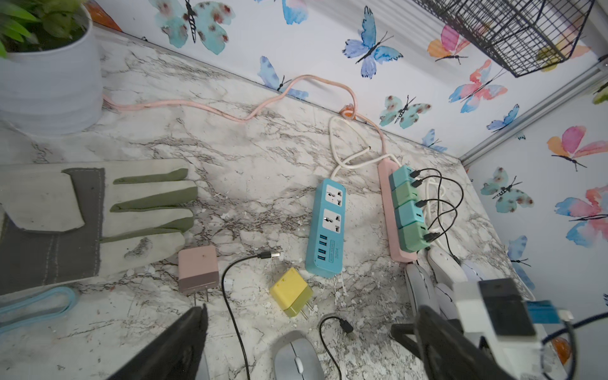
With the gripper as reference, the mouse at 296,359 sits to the left.
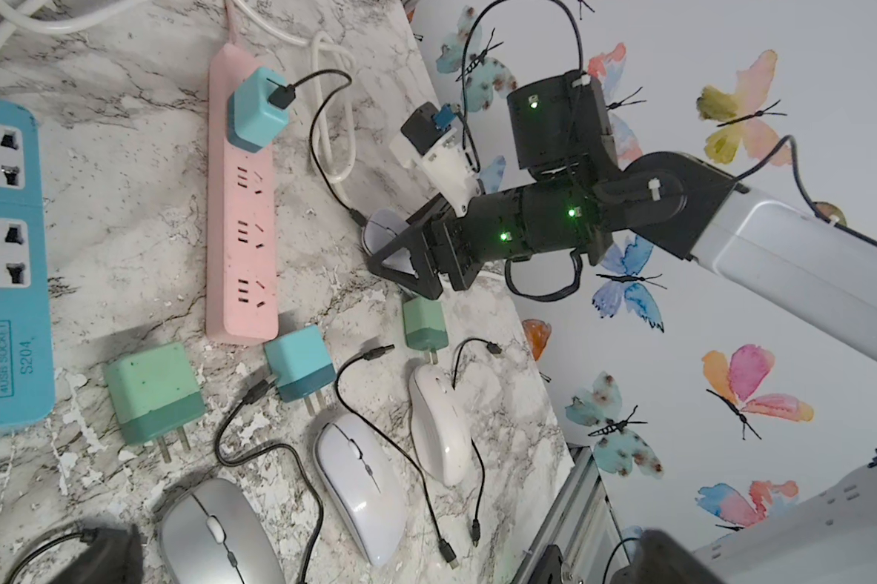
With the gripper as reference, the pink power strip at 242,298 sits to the left.
